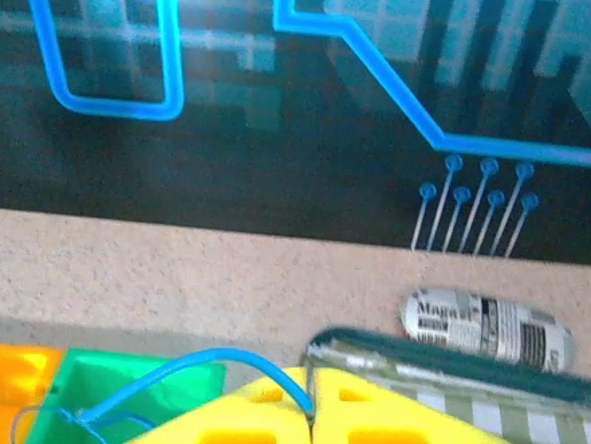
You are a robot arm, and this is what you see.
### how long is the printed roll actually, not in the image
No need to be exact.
It's about 16 centimeters long.

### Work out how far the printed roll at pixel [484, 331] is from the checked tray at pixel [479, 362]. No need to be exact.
About 3 centimeters, straight-line.

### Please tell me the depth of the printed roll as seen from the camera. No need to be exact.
It's about 48 centimeters away.

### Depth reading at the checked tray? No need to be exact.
It's roughly 48 centimeters from the lens.

